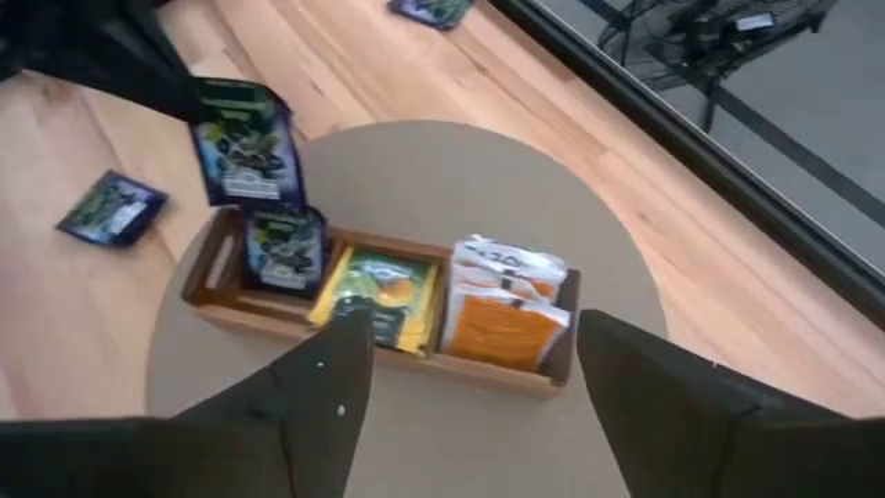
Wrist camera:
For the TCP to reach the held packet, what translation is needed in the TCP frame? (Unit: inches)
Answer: left by 4.6 in / up by 1.0 in / forward by 5.9 in
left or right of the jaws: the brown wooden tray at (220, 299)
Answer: left
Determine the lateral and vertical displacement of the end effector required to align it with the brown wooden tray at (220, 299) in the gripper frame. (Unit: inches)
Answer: left by 6.3 in / down by 3.2 in
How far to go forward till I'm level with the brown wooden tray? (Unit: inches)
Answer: approx. 6.9 in
